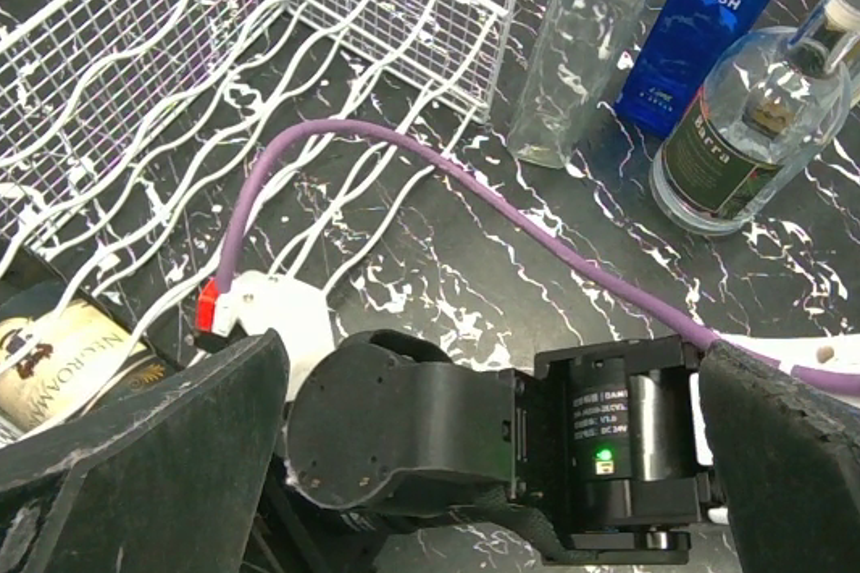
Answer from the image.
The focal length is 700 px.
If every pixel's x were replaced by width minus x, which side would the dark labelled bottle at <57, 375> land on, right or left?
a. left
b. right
b. right
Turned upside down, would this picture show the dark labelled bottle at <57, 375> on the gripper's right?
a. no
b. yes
b. yes
